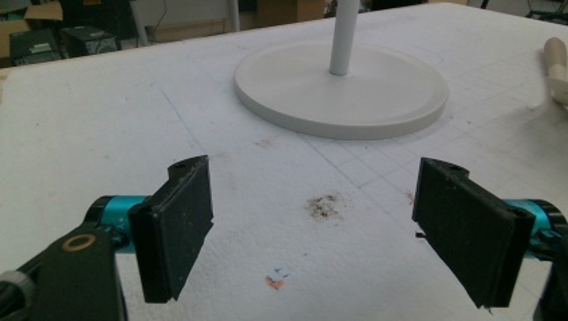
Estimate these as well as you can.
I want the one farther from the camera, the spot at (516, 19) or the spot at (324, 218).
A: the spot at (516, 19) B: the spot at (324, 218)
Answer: A
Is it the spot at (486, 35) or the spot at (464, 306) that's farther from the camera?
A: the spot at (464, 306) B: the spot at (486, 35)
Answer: B
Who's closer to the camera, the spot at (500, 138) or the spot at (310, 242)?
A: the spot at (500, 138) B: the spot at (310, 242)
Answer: B
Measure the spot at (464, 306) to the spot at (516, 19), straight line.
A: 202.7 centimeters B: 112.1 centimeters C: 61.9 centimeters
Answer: C
